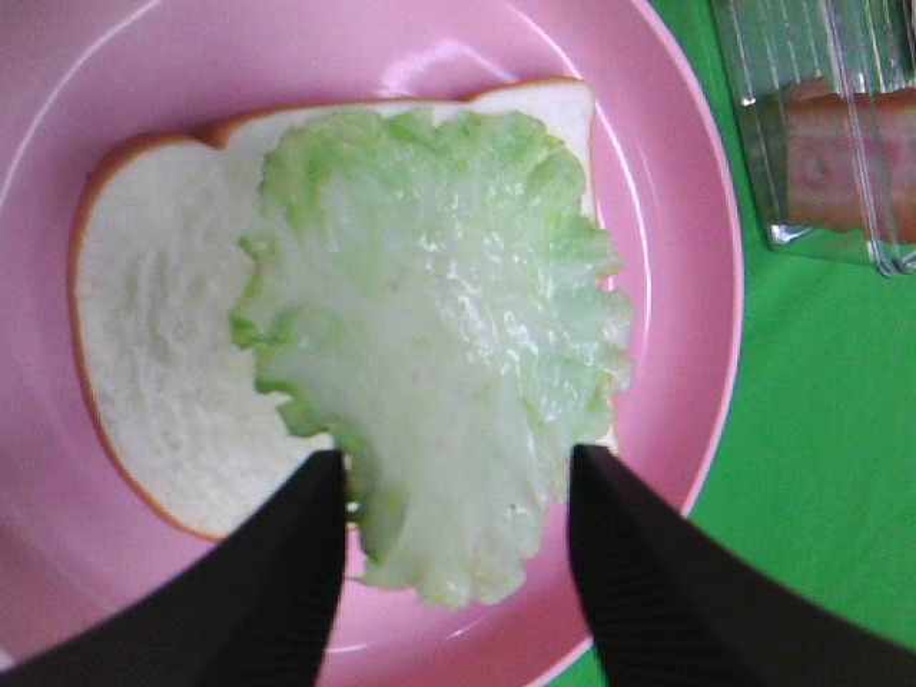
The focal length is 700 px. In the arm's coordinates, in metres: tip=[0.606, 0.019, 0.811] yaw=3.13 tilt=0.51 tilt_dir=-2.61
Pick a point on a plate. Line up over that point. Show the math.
Plate: at (96, 72)
Going straight down, the gripper lands at: (332, 406)
Gap right in the picture: about -0.052 m
Gap up in the picture: about 0.076 m
Picture right, in the arm's axes = (cos(yaw), sin(yaw)) = (cos(3.13), sin(3.13)) = (-1.000, 0.012)
Picture up, in the arm's axes = (-sin(yaw), cos(yaw)) = (-0.012, -1.000)
Move = gap right * picture right + gap up * picture up = -0.052 * (-1.000, 0.012) + 0.076 * (-0.012, -1.000) = (0.051, -0.077) m
Target = tip + move = (0.606, 0.019) + (0.051, -0.077) = (0.657, -0.058) m
Length of the move = sqrt(0.051^2 + (-0.077)^2) = 0.092 m
Lined up before moving (within 0.02 m)? 0.092 >= 0.02, so no
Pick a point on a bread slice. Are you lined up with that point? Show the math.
Bread slice: at (161, 271)
Going straight down, the gripper lands at: (332, 406)
Gap right in the picture: about -0.041 m
Gap up in the picture: about 0.036 m
Picture right, in the arm's axes = (cos(yaw), sin(yaw)) = (cos(3.13), sin(3.13)) = (-1.000, 0.012)
Picture up, in the arm's axes = (-sin(yaw), cos(yaw)) = (-0.012, -1.000)
Move = gap right * picture right + gap up * picture up = -0.041 * (-1.000, 0.012) + 0.036 * (-0.012, -1.000) = (0.041, -0.036) m
Target = tip + move = (0.606, 0.019) + (0.041, -0.036) = (0.647, -0.017) m
Length of the move = sqrt(0.041^2 + (-0.036)^2) = 0.055 m
Lined up (within 0.02 m)? 0.055 >= 0.02, so no
